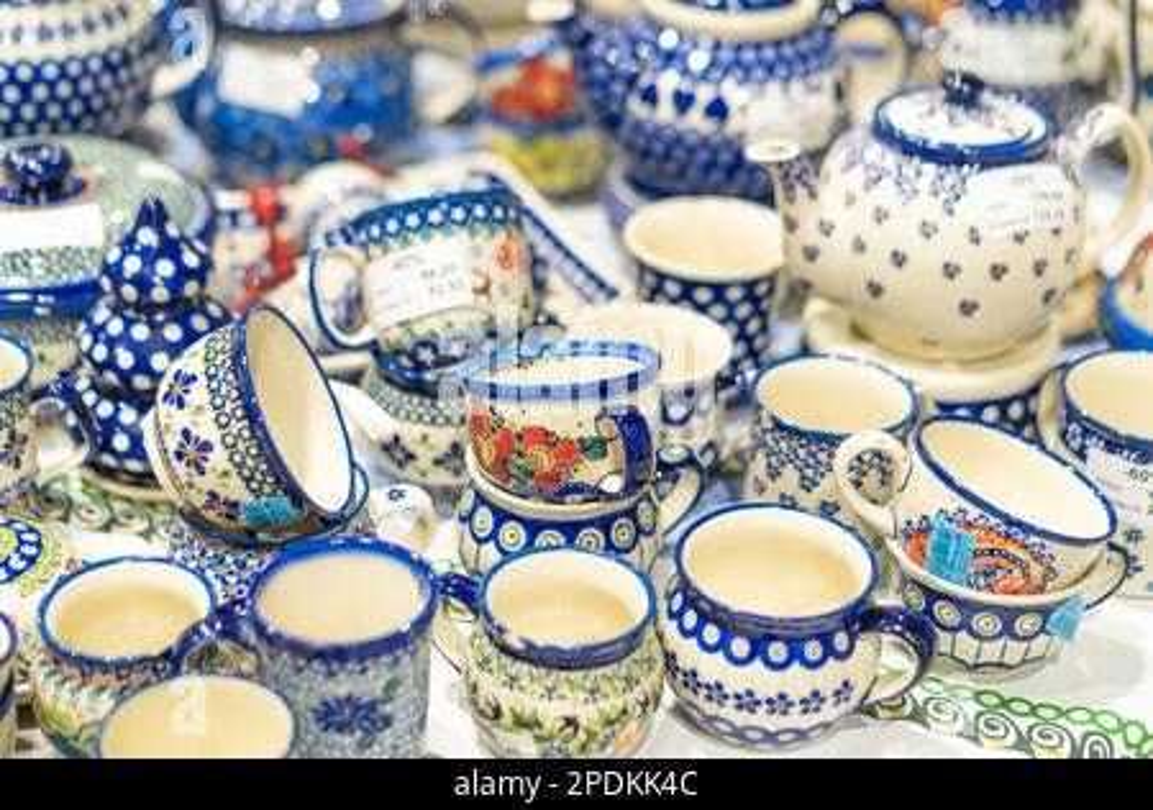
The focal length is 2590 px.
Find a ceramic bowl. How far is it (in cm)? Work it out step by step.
Pixel: (1000, 616)
Endpoints: (910, 608), (1120, 583)
Apparent size = sqrt((1120 - 910)^2 + (608 - 583)^2) = 211 px
Real size: about 9.8 cm
Depth = focal length * real size / apparent size = 2590 * 9.8 / 211 = 120.3 cm
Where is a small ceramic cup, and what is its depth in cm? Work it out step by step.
Pixel: (985, 503)
Endpoints: (839, 452), (1103, 544)
Apparent size = sqrt((1103 - 839)^2 + (544 - 452)^2) = 280 px
Real size: about 13.2 cm
Depth = focal length * real size / apparent size = 2590 * 13.2 / 280 = 122.1 cm
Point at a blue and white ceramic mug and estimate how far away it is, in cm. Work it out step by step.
Pixel: (780, 626)
Endpoints: (675, 578), (910, 688)
Apparent size = sqrt((910 - 675)^2 + (688 - 578)^2) = 259 px
Real size: about 11.6 cm
Depth = focal length * real size / apparent size = 2590 * 11.6 / 259 = 116.0 cm
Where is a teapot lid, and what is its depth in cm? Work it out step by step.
Pixel: (962, 124)
Endpoints: (874, 114), (1051, 134)
Apparent size = sqrt((1051 - 874)^2 + (134 - 114)^2) = 178 px
Real size: about 9.1 cm
Depth = focal length * real size / apparent size = 2590 * 9.1 / 178 = 132.4 cm
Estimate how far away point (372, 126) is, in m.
1.624
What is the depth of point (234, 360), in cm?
118.3
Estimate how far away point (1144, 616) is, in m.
1.271
